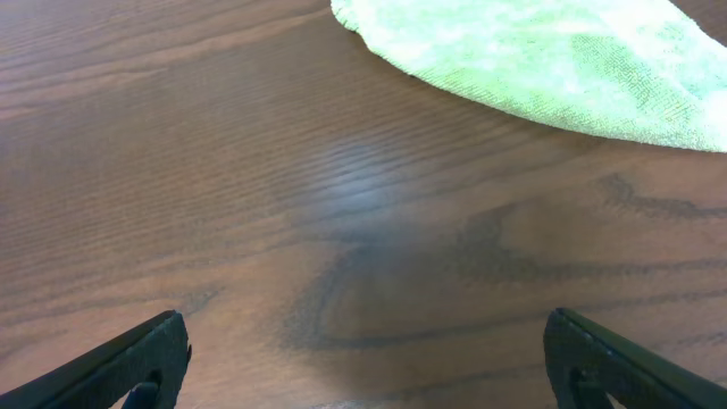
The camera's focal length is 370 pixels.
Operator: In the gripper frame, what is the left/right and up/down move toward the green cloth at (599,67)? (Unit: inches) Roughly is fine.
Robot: 5 in right / 2 in up
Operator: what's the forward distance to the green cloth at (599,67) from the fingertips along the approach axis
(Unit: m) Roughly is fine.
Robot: about 0.14 m
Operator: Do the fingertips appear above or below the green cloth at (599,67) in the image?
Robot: below
